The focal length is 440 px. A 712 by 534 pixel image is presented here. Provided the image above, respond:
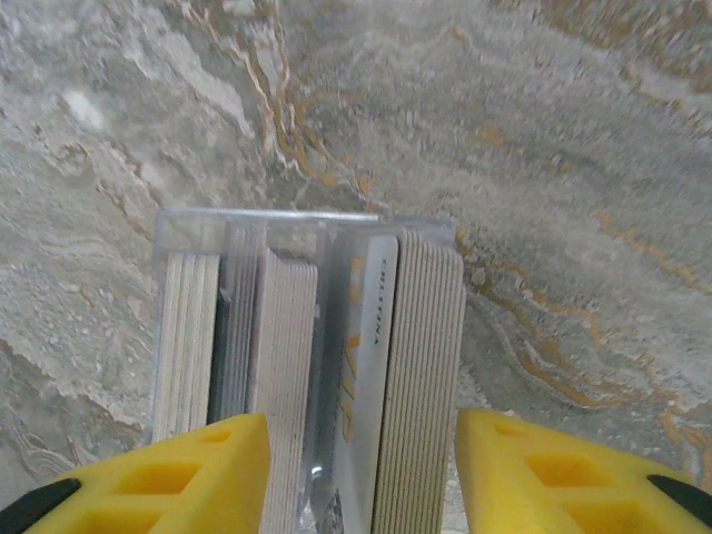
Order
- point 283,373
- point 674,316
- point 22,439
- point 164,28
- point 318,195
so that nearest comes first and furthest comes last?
point 283,373, point 674,316, point 318,195, point 164,28, point 22,439

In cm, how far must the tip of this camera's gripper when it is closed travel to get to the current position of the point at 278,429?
2.5

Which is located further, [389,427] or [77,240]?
[77,240]

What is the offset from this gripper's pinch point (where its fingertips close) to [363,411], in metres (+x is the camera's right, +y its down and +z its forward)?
(0.000, -0.004, 0.001)

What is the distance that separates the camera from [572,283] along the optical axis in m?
0.143

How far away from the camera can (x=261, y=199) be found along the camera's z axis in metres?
0.182

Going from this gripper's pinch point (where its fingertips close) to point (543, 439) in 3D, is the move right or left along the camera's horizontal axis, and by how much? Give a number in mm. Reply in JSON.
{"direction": "right", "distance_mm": 31}

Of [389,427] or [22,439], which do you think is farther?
[22,439]

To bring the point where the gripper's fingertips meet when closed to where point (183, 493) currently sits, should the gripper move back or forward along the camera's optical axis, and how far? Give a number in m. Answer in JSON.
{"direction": "back", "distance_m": 0.032}

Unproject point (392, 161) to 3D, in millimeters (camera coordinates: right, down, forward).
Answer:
(13, -40, 163)

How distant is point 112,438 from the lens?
0.209 meters

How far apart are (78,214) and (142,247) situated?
0.046 m

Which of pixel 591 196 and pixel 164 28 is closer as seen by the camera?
pixel 591 196

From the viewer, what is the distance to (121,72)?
0.208m

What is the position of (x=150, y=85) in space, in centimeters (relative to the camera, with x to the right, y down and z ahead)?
(-9.7, -8.6, 20.2)

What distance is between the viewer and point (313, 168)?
17.4 cm

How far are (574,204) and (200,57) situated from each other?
0.167 metres

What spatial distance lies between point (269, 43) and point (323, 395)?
0.146 metres

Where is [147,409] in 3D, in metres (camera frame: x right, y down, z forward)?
(-0.098, 0.067, 0.202)

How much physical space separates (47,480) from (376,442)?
226 mm

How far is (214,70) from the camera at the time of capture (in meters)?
0.190

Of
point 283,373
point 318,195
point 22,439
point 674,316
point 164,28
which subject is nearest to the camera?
point 283,373

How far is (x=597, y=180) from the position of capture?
0.140 metres

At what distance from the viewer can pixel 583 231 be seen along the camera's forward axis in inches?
5.58

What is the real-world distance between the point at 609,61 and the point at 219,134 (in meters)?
0.151

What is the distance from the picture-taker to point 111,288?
210 millimetres
